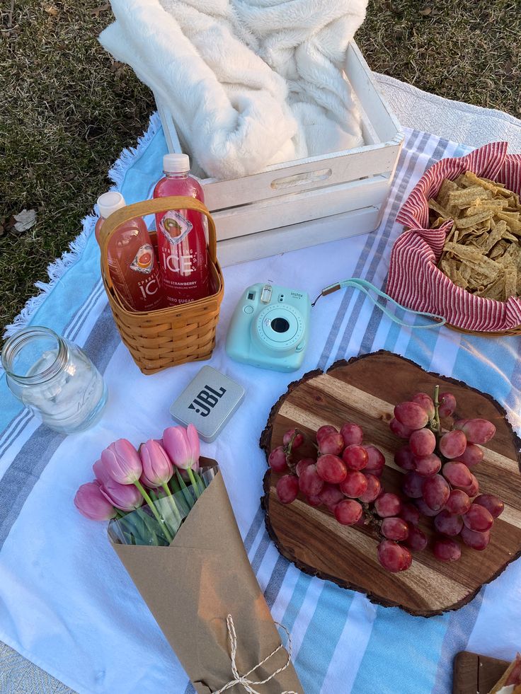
For the pink tulip bouquet at (187,558), the width is 13.1 cm.
To fit around the wicker basket at (172,321), the fingers should spread 13.4 cm.
Physically, the red grape bunch at (444,472) is about 19.4 cm in length.
The range from the camera to the wicker basket at (172,321) is 73.7 cm.
The true width of the white wooden crate at (306,185) is 31.4 cm.
A gripper closing on the mint green instant camera at (270,327) needs an opening of about 11.4 cm.
